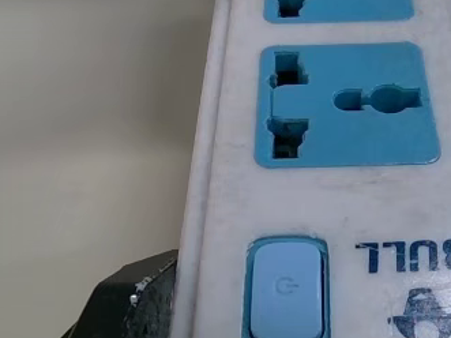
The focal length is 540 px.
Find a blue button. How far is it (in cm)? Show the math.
Position in the image: (286, 295)
Opposite edges: (251, 295), (323, 295)
Apparent size = 323 - 251 = 72 px
Actual size ~ 1.1 cm
Depth = focal length * actual size / apparent size = 540 * 1.1 / 72 = 8.2 cm
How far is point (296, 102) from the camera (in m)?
0.102
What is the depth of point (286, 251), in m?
0.085
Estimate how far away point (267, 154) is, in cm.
9.6
